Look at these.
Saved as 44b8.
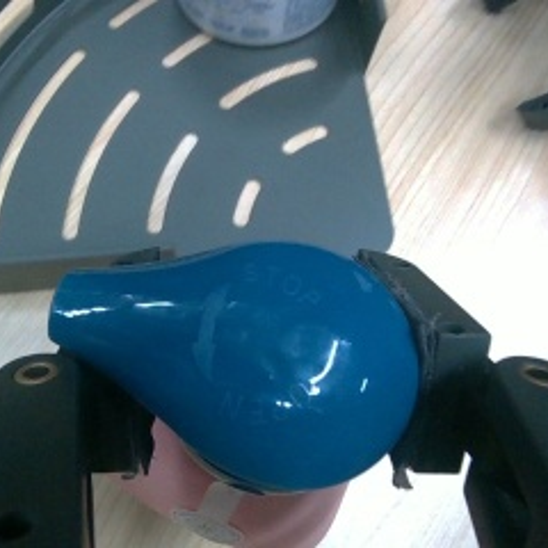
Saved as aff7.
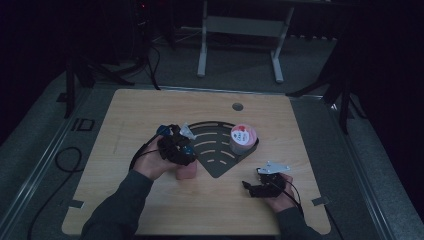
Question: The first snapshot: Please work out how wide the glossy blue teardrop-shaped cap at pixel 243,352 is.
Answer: 4.7 cm.

